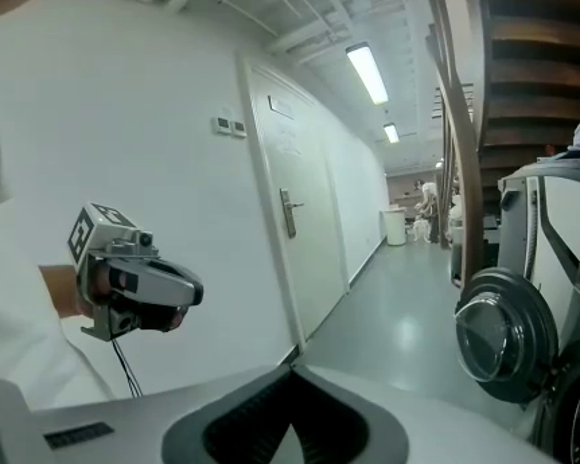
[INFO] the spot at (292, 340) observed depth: 1.261 metres.
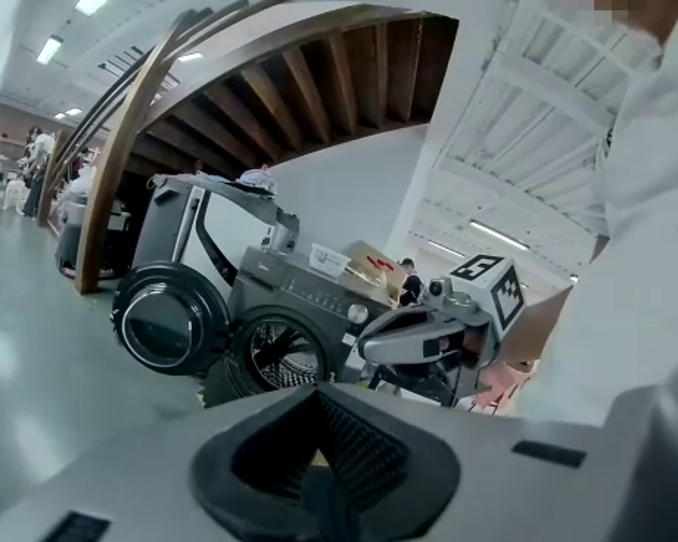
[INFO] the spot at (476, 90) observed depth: 1.172 metres.
